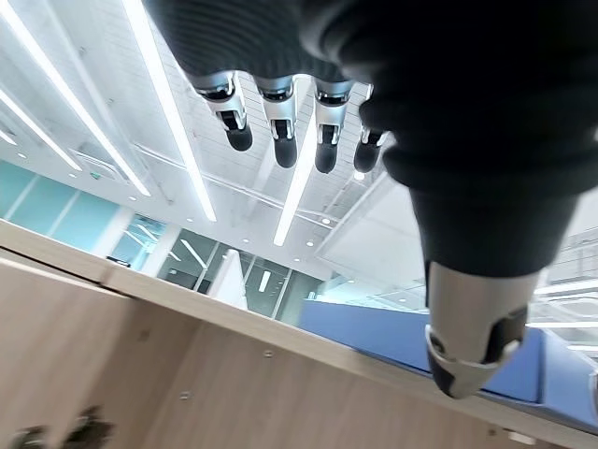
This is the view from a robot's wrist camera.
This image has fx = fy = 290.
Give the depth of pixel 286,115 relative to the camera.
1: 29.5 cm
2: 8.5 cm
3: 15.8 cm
3
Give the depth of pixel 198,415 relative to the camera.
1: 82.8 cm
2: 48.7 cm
2
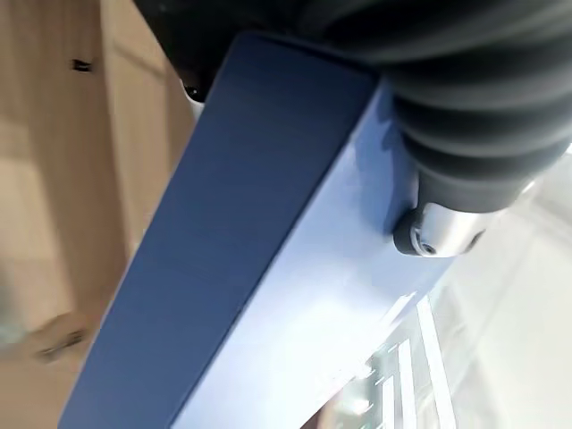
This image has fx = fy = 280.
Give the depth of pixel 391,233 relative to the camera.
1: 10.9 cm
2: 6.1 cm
1
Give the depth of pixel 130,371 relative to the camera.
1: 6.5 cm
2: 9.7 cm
2
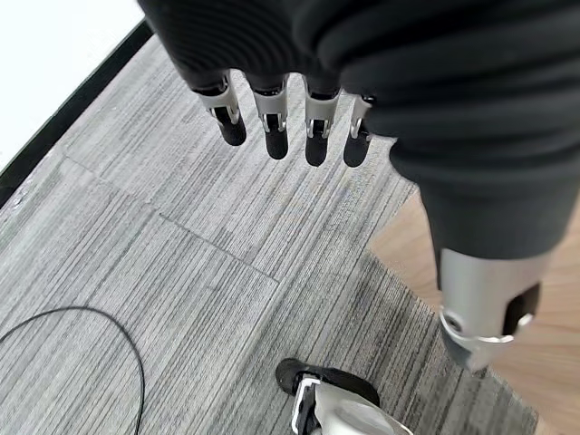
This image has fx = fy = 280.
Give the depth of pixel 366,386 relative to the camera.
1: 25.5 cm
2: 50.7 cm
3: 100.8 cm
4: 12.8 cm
2
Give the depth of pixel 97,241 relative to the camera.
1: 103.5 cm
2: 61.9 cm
2
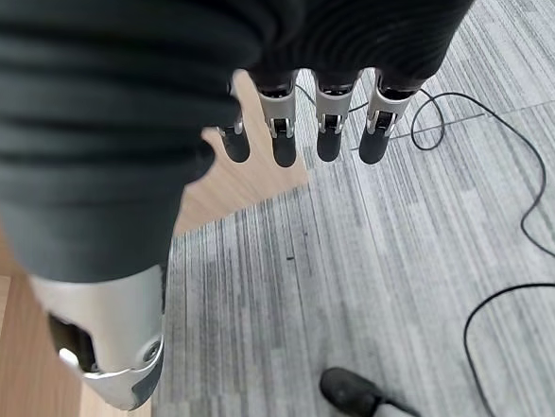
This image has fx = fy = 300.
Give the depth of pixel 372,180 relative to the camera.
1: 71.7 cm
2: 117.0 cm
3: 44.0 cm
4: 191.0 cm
1
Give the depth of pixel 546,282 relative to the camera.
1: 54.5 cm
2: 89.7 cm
1
